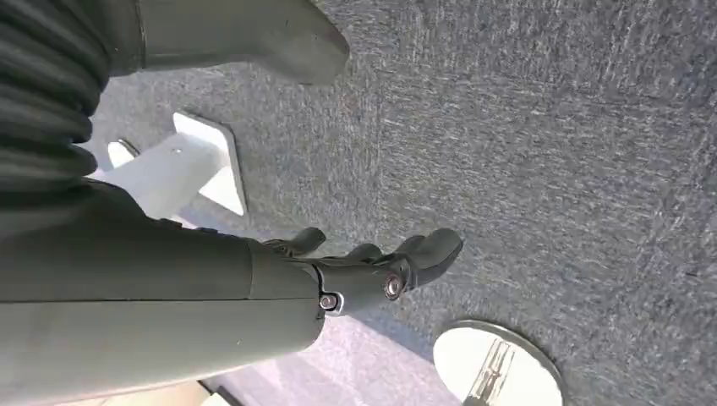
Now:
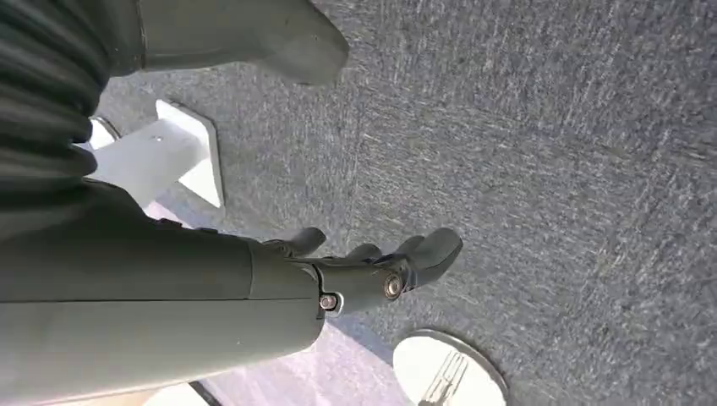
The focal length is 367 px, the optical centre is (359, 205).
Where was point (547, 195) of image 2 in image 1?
[589, 160]
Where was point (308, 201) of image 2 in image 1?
[332, 198]
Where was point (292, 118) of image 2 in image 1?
[310, 114]
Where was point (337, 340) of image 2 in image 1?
[372, 340]
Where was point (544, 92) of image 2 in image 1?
[578, 47]
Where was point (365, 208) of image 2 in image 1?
[392, 198]
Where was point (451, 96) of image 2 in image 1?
[474, 66]
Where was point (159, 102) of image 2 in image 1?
[176, 116]
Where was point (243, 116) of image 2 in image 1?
[260, 118]
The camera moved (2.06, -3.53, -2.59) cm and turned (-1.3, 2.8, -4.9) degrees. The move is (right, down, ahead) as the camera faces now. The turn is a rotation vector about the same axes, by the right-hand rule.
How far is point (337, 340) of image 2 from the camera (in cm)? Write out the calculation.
Same point in image 1: (372, 340)
Lens distortion: small
Without the rotation = (372, 340) rotated by (1.3, -2.8, 4.9) degrees = (343, 331)
Parallax in y = 331 − 340 = -9 px, too small to triangulate
Depth ≈ 109.5 cm
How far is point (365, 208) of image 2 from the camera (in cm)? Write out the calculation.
Same point in image 1: (392, 198)
Lens distortion: small
Without the rotation = (392, 198) rotated by (1.3, -2.8, 4.9) degrees = (375, 192)
Parallax in y = 192 − 208 = -16 px
Pixels from centre = 192 − 205 = -13 px
Depth = (focal length × move down − pixels from centre × move ahead) ÷ parallax = (367 × (-3.53) − (-13) × (-2.59)) ÷ (-16) = (-1295.51 − 33.67) ÷ (-16) = -1329.18 ÷ (-16) = 83.1 cm
